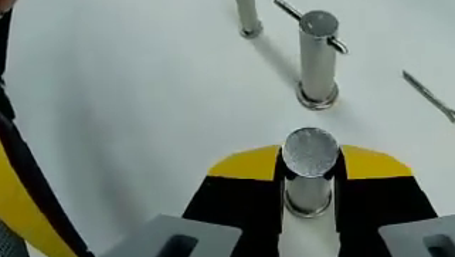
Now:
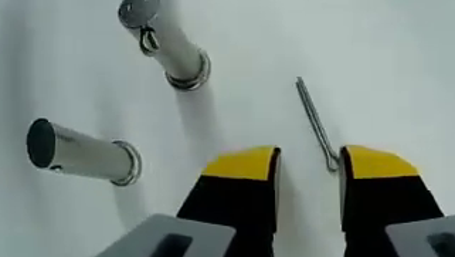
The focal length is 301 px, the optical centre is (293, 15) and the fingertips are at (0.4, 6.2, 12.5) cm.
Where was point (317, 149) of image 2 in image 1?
[441, 114]
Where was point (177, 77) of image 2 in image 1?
[317, 99]
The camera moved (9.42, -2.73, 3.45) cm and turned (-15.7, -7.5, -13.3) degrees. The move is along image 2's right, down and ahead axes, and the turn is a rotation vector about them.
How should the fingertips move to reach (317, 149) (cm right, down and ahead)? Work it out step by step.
Same point in image 1: (441, 114)
Lens distortion: too large to triangulate
Depth ~ 14.0 cm
Right of the camera ~ 1.2 cm
Down from the camera ~ 6.8 cm
From the fingertips = (right, down, depth) - fingertips = (1.2, 6.8, 14.0) - (0.4, 6.2, 12.5) = (0.8, 0.6, 1.5) cm
Between the fingers? maybe
